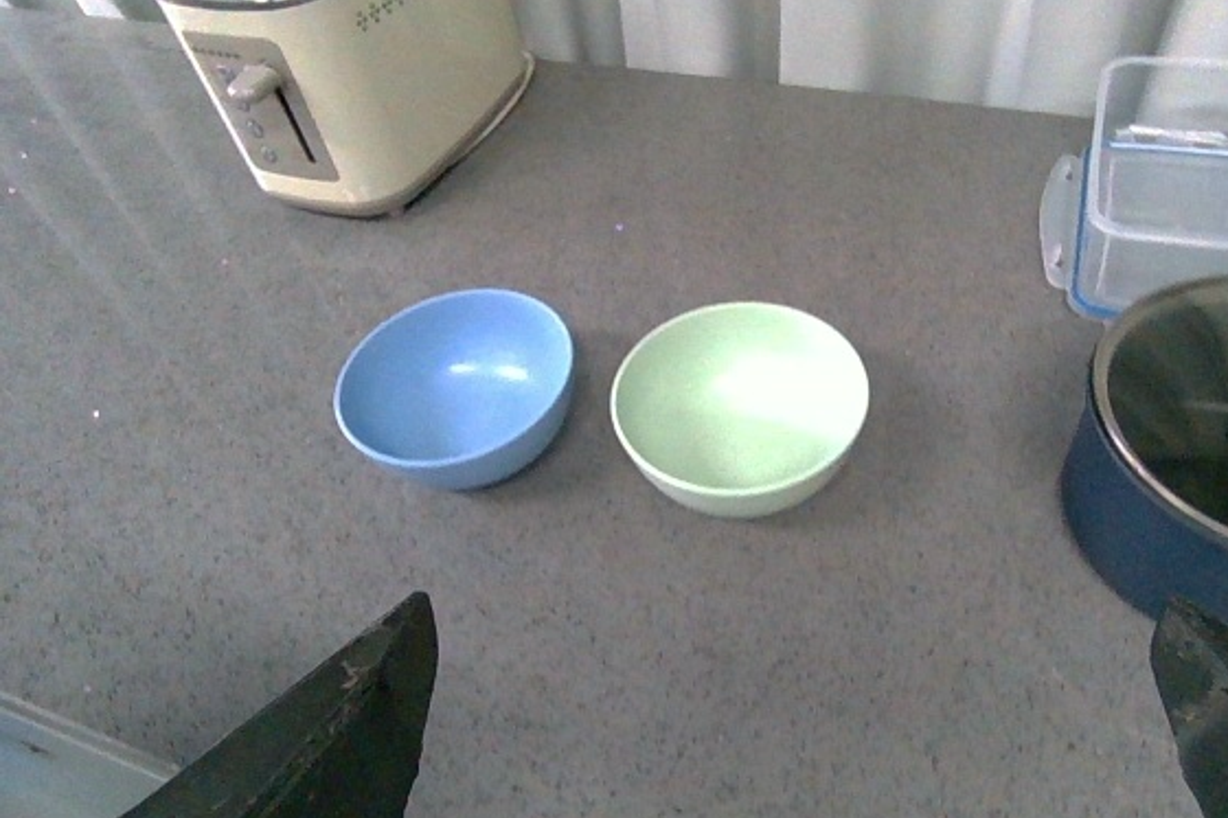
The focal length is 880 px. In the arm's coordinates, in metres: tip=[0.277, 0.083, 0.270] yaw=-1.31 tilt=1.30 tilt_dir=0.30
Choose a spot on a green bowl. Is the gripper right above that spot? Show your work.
Green bowl: at (737, 404)
Where the gripper would land: below the image
Error right in the image ≈ -0.021 m
Error up in the image ≈ 0.306 m
Image right, in the arm's axes = (cos(yaw), sin(yaw)) = (cos(-1.31), sin(-1.31)) = (0.258, -0.966)
Image up, in the arm's axes = (-sin(yaw), cos(yaw)) = (0.966, 0.258)
Move = error right × image right + error up × image up = -0.021 × (0.258, -0.966) + 0.306 × (0.966, 0.258) = (0.290, 0.099) m
New position = tip + move = (0.277, 0.083) + (0.290, 0.099) = (0.567, 0.182) m
Distance to move = √(0.290² + 0.099²) = 0.306 m
Lined up (within 0.02 m)? 0.306 ≥ 0.02, so no
